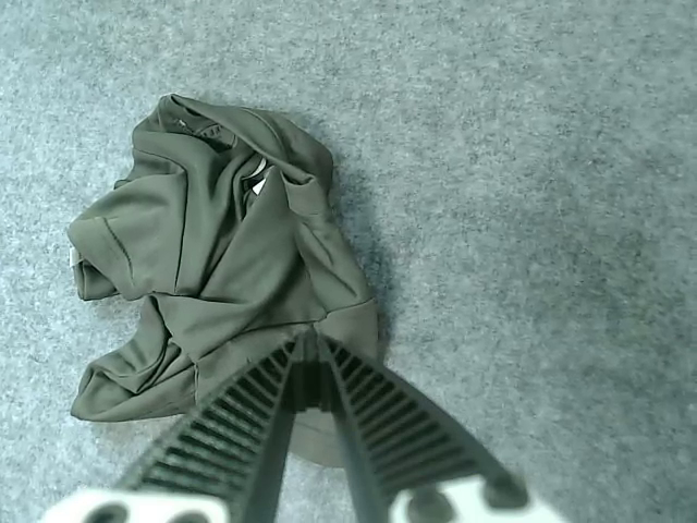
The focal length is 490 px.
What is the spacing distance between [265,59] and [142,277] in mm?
172

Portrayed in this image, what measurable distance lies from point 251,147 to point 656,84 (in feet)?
0.823

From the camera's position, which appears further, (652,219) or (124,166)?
(124,166)

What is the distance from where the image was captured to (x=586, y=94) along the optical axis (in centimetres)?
30.6

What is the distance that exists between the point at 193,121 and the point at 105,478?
0.236 meters

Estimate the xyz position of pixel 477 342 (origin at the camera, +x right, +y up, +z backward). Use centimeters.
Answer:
(7.8, -4.7, -29.2)

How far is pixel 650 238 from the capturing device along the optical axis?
286 millimetres

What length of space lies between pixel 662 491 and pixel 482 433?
98 mm

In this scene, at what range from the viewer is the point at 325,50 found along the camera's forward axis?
339 millimetres

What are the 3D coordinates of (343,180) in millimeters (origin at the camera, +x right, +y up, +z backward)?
(-2, 54, -320)

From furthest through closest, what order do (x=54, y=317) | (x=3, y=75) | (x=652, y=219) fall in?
(x=3, y=75), (x=54, y=317), (x=652, y=219)

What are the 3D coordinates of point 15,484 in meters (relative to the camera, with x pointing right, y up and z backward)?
(-0.219, -0.146, -0.324)

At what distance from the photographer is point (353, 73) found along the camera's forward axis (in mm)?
333

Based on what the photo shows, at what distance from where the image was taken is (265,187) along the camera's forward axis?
0.294 meters

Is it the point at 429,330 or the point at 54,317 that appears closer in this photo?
the point at 429,330

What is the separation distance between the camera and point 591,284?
28.7 centimetres

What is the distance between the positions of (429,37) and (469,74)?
0.038 metres

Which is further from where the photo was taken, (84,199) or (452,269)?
(84,199)

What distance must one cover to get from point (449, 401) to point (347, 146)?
0.565ft

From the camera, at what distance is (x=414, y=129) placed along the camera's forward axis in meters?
0.319

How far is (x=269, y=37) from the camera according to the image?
0.348m

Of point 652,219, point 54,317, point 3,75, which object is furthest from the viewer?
point 3,75

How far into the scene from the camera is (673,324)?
278mm
